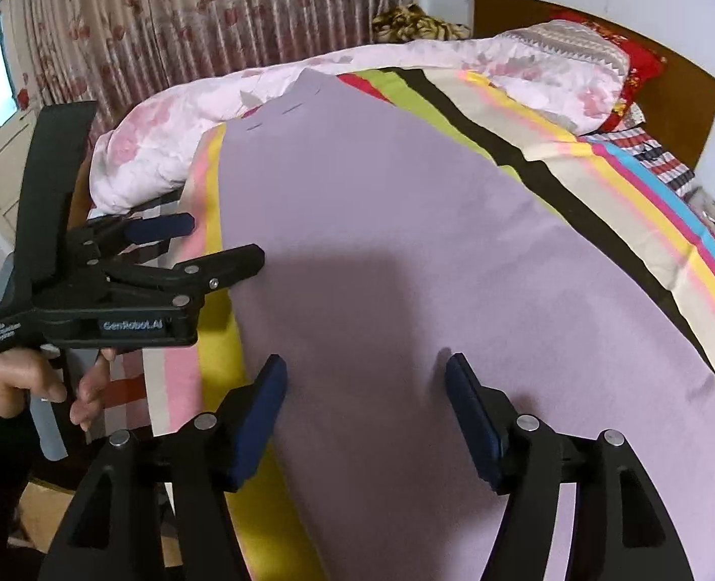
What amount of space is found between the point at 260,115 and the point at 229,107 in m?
0.373

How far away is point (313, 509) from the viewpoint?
102 millimetres

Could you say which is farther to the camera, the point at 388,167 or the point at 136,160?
the point at 136,160

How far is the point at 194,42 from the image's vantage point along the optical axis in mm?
1083

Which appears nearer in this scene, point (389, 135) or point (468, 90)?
point (389, 135)

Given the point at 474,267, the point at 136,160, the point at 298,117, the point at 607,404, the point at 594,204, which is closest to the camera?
the point at 607,404

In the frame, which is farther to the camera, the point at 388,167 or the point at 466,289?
the point at 388,167

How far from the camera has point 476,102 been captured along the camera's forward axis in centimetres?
31.8

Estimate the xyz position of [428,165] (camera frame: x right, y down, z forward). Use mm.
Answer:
(54, -95, 220)

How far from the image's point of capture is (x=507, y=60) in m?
0.855

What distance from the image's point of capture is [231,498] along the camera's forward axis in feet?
0.343

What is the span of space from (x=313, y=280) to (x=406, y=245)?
5.6 centimetres

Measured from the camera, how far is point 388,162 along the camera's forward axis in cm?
22.5

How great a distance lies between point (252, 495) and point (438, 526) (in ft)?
0.252

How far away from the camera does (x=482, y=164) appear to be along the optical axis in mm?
221

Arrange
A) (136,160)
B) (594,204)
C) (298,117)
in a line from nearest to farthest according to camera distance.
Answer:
(594,204) < (298,117) < (136,160)

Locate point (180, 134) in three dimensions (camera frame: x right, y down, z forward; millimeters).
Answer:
(-396, -343, 550)

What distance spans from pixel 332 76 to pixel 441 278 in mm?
288

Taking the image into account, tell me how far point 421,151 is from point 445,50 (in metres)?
1.140

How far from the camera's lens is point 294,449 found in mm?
117

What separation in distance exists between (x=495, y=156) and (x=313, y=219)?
7.02 inches

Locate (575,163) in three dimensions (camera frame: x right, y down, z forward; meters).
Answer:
(0.229, -0.133, 0.250)

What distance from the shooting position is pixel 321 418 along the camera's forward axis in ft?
0.408
